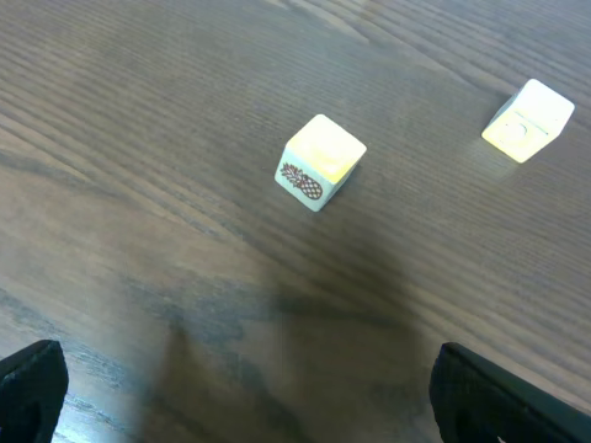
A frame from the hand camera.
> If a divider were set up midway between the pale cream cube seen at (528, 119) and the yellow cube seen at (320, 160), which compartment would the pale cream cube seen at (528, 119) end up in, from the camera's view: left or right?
Right
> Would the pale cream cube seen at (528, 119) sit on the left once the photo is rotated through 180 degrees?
Yes
